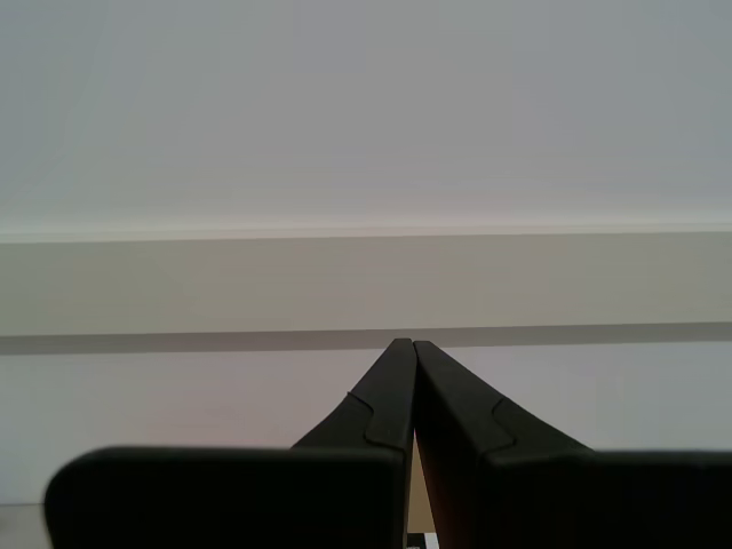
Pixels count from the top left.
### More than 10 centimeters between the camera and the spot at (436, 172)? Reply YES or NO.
YES.

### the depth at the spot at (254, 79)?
0.336 meters.

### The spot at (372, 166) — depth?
0.359 meters.

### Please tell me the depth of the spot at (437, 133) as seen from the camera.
0.350 meters.

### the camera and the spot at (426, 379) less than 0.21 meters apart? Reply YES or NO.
YES.

